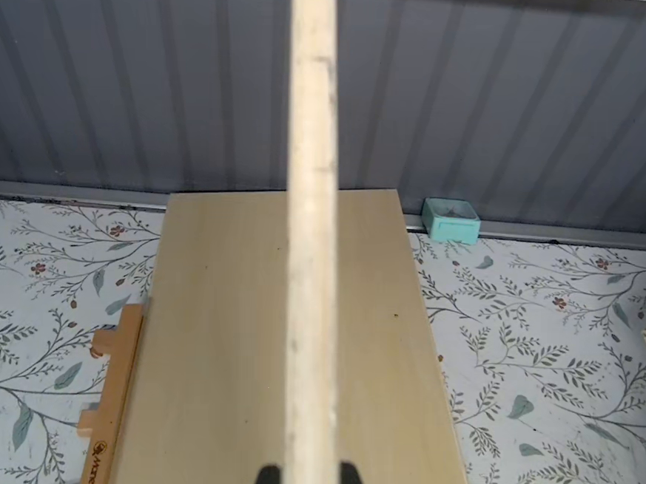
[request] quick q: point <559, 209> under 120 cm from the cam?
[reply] yep
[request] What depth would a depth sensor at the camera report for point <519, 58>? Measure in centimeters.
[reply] 50.1
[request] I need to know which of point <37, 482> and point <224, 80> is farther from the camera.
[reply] point <224, 80>
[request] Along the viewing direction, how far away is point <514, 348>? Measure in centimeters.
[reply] 55.8
